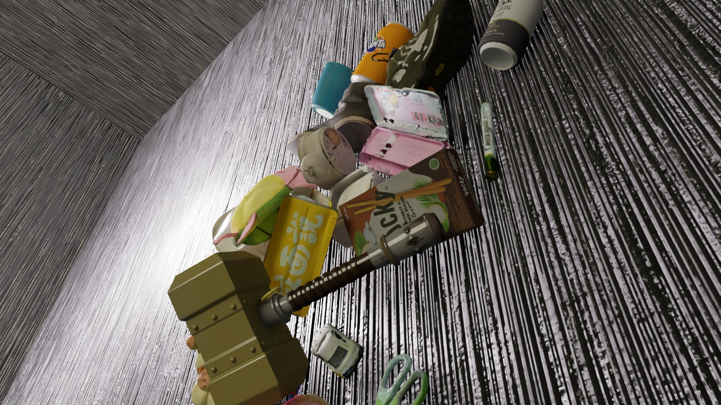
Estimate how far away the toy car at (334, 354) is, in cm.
68.6
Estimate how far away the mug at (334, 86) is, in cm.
113.6
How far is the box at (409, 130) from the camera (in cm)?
80.2
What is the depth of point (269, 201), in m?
0.84
